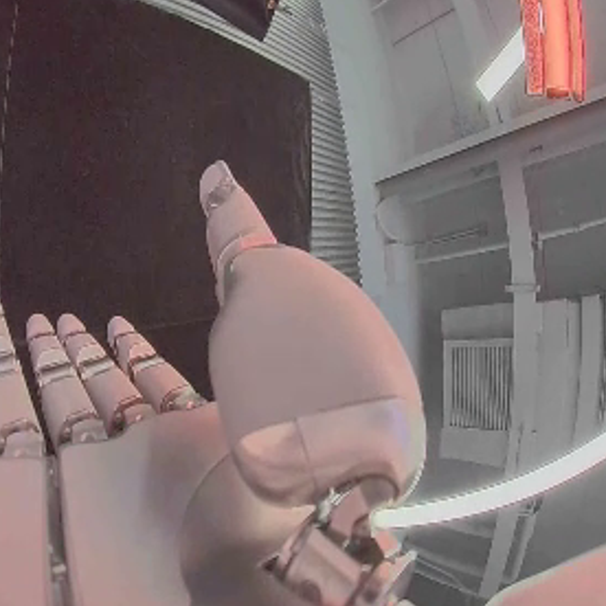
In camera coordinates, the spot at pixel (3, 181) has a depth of 408 mm.
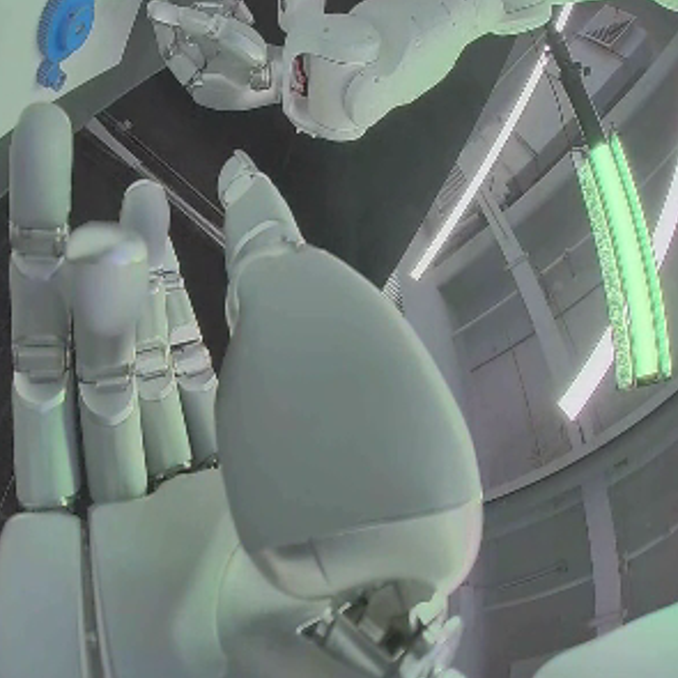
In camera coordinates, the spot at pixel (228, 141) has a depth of 914 mm.
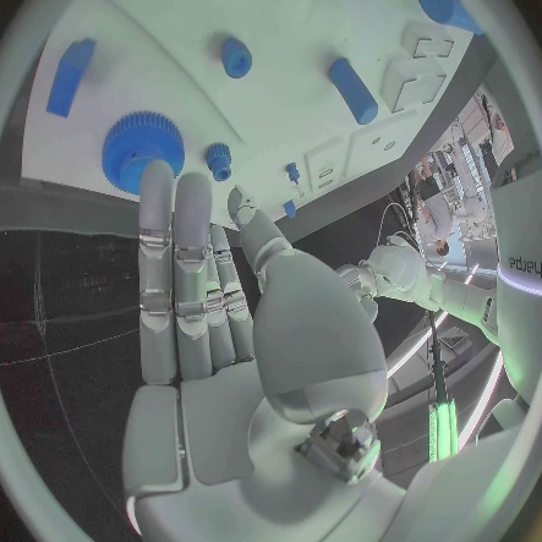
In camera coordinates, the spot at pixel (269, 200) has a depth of 259 mm.
